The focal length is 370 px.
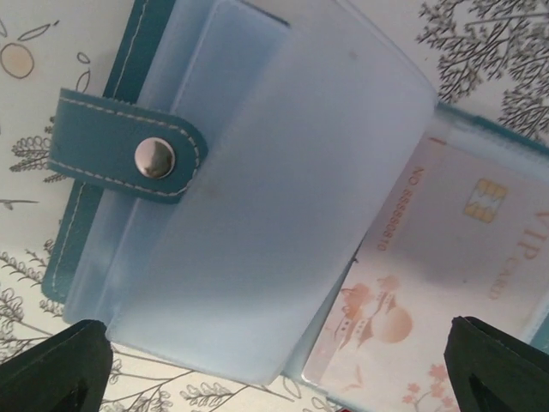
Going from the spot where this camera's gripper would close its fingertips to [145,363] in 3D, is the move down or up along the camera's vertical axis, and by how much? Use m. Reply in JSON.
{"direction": "down", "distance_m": 0.020}

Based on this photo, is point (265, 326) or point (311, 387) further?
point (311, 387)

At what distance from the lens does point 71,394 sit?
8.2 centimetres

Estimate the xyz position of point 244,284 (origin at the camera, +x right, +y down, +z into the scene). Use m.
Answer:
(-0.009, 0.022, 0.105)

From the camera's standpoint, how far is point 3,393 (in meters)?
0.062

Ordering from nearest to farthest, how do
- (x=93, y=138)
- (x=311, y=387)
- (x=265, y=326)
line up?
(x=93, y=138) < (x=265, y=326) < (x=311, y=387)

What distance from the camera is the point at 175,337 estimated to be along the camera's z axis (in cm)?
10.6

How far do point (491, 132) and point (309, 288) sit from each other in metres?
0.075

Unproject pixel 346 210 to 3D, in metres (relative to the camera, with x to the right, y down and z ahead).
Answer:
(0.021, 0.001, 0.106)

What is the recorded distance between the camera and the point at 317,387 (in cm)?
12.1

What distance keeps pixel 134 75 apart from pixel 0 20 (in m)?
0.040

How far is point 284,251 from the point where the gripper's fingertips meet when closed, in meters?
0.024

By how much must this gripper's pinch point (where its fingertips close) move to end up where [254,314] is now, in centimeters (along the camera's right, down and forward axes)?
(-0.8, -0.3, 1.4)

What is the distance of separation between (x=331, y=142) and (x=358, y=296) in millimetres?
49

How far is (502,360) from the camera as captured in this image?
0.244ft

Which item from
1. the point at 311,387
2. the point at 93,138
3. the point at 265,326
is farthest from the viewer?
the point at 311,387

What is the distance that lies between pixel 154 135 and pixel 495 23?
0.104m

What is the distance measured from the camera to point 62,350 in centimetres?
7.8

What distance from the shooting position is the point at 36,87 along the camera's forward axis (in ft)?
0.348

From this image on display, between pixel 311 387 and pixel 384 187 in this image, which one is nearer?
pixel 384 187

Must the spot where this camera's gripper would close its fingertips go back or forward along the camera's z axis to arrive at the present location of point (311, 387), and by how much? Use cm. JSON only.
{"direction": "forward", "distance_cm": 3.7}

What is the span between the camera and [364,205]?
108 mm

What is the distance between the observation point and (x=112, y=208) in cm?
9.7

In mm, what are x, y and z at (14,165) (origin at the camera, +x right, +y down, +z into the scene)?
(-79, -12, 111)

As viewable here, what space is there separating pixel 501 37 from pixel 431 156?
0.040 m

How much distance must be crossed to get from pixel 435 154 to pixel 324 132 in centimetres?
4.0
